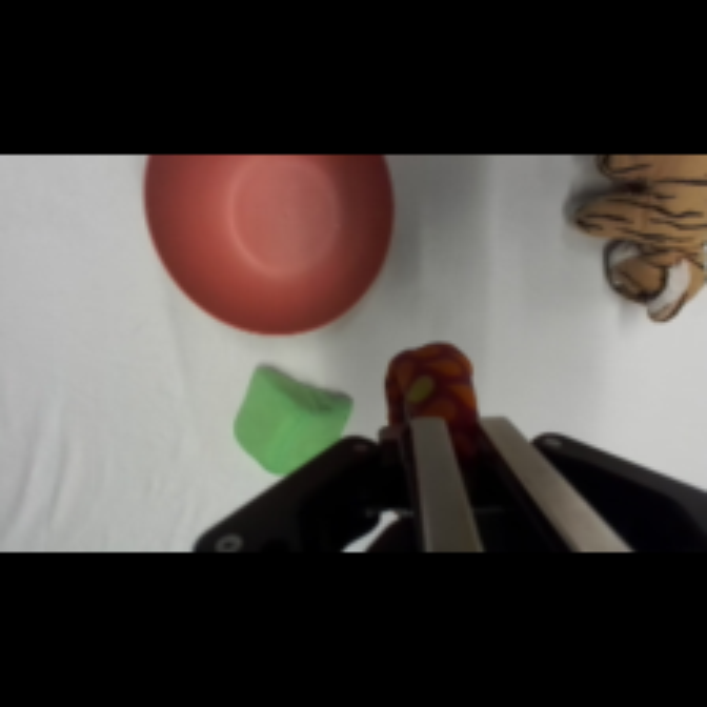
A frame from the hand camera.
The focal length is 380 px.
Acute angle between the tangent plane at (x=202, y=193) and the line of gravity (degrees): 35
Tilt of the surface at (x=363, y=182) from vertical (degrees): 33
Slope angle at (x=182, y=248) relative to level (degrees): 62
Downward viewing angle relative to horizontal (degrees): 74
